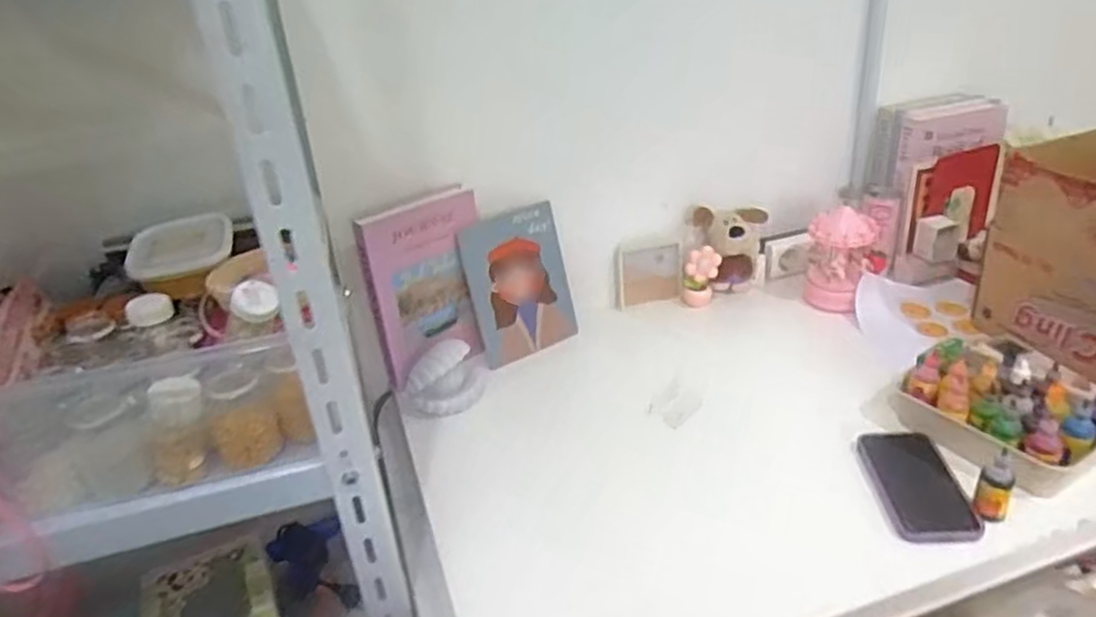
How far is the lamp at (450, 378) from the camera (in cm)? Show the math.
Endpoints: (406, 378), (487, 378)
Physical size ≈ 10.3 cm
Size in the image = 487 - 406 = 81 px
Focal length ≈ 760 px
Distance from the camera = focal length × physical size / size in the image = 760 × 10.3 / 81 = 96.6 cm
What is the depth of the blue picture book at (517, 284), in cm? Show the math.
Endpoints: (500, 212), (539, 351)
Physical size ≈ 20.2 cm
Size in the image = √((539 - 500)² + (351 - 212)²) = 144 px
Distance from the camera = focal length × physical size / size in the image = 760 × 20.2 / 144 = 106.6 cm
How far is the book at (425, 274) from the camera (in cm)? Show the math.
Endpoints: (430, 192), (472, 355)
Physical size ≈ 22.5 cm
Size in the image = √((472 - 430)² + (355 - 192)²) = 168 px
Distance from the camera = focal length × physical size / size in the image = 760 × 22.5 / 168 = 101.8 cm
